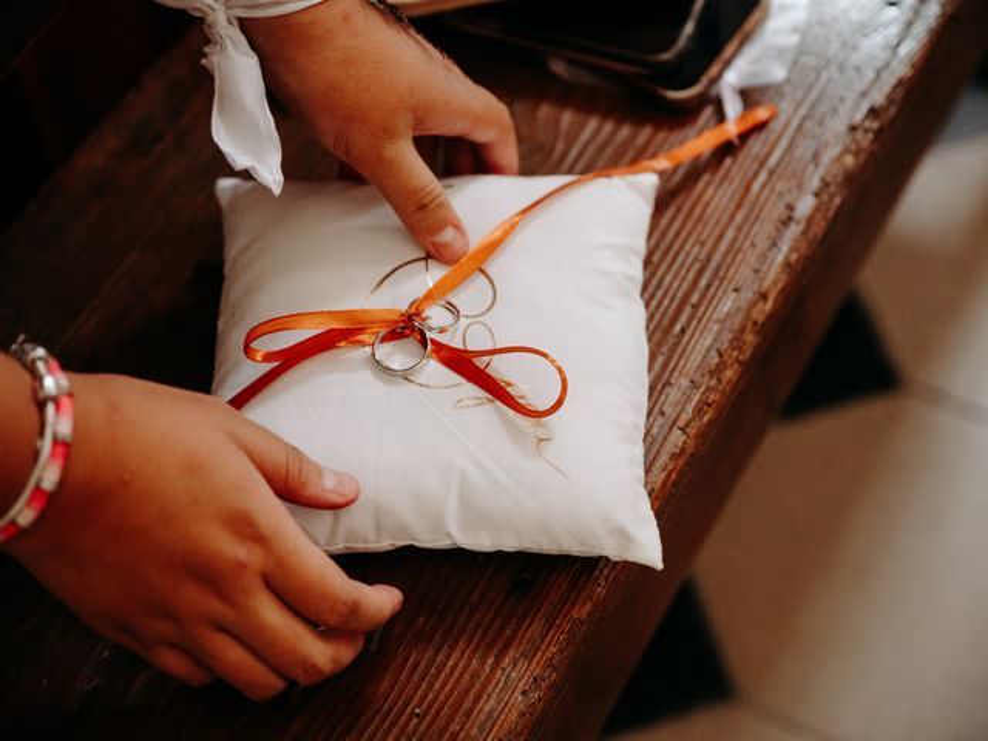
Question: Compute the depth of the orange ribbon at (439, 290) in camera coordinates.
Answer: Its depth is about 0.527 m.

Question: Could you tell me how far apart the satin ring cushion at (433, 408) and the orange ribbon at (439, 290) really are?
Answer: That's roughly 0.048 m.

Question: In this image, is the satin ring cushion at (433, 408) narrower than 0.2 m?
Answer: yes

